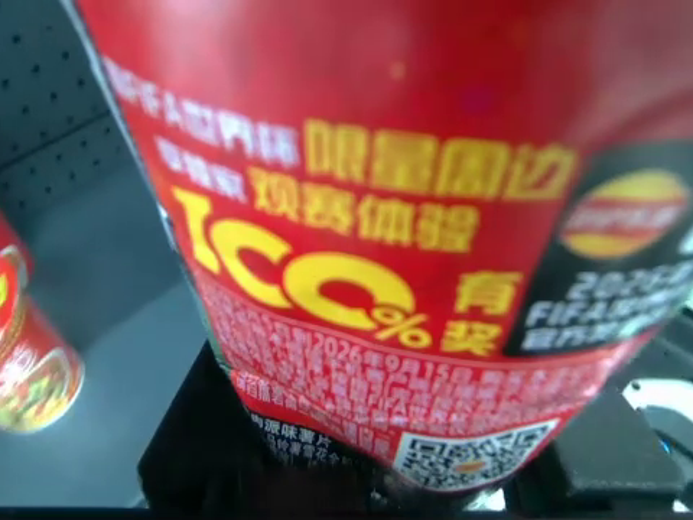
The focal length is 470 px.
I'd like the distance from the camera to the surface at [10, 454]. Its depth is about 297 mm.
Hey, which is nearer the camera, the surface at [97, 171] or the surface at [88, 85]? Pretty sure it's the surface at [88, 85].
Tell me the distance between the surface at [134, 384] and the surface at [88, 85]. ~234 mm
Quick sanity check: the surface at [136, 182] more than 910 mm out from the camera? Nope
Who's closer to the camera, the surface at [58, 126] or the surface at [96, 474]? The surface at [96, 474], by the look of it.
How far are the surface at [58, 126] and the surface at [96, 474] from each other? approx 264 mm
